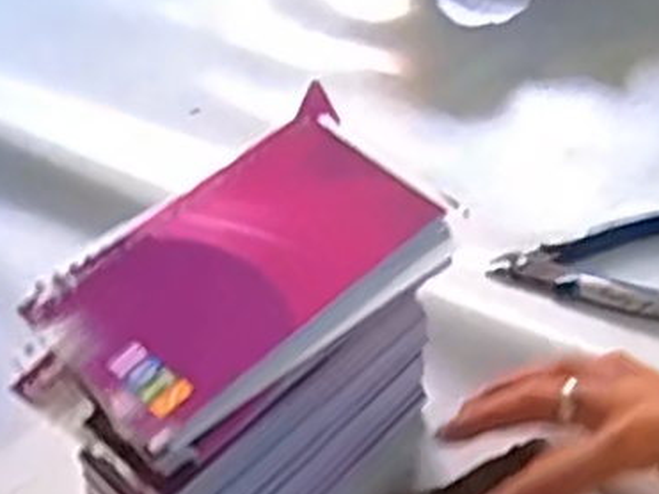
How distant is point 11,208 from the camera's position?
2.003ft

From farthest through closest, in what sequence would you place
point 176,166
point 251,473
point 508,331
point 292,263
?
1. point 176,166
2. point 508,331
3. point 251,473
4. point 292,263

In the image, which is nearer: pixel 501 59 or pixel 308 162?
pixel 308 162

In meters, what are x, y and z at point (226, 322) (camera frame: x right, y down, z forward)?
(-0.034, 0.025, 0.371)

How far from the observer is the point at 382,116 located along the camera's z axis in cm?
63.0

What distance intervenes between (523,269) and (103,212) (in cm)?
23.2

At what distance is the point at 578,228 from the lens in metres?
0.550

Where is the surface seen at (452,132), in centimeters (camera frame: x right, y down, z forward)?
(7.2, -6.7, 61.1)

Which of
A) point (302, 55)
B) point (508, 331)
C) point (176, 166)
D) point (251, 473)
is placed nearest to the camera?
point (251, 473)

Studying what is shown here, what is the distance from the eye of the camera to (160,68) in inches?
27.11

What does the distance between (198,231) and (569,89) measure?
1.011ft

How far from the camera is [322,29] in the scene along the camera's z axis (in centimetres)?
70.6

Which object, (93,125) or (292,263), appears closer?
(292,263)

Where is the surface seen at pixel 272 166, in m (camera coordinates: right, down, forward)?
(-0.020, -0.031, 0.404)

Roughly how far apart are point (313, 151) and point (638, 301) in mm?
194

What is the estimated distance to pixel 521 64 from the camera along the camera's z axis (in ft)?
2.039

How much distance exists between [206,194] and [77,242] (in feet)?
0.707

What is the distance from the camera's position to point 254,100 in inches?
25.99

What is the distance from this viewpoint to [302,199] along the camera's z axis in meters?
0.392

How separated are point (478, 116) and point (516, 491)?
0.917 feet

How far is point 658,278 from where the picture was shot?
1.693 ft

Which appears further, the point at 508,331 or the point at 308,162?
the point at 508,331
